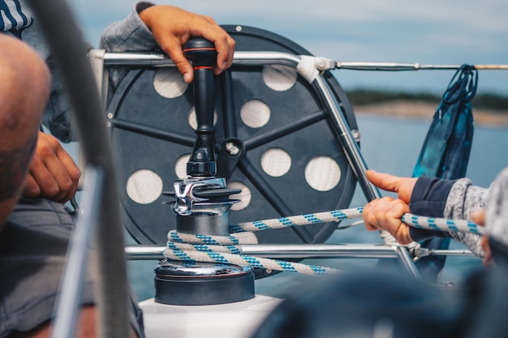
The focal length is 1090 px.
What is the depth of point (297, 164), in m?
1.85
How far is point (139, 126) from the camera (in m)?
1.83
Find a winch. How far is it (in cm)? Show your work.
Position in the image: (203, 206)
Opposite edges: (200, 38), (203, 303)
Size in pixels = √((203 − 200)² + (303 − 38)²) = 265 px
Physical size ≈ 34.5 cm
Distance = focal length × physical size ÷ size in pixels = 1090 × 34.5 ÷ 265 = 141.9 cm
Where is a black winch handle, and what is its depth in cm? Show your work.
Position in the image: (203, 105)
Opposite edges: (200, 37), (204, 175)
Size in pixels = √((204 − 200)² + (175 − 37)²) = 138 px
Physical size ≈ 21.5 cm
Distance = focal length × physical size ÷ size in pixels = 1090 × 21.5 ÷ 138 = 169.8 cm
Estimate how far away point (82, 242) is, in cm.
82.6
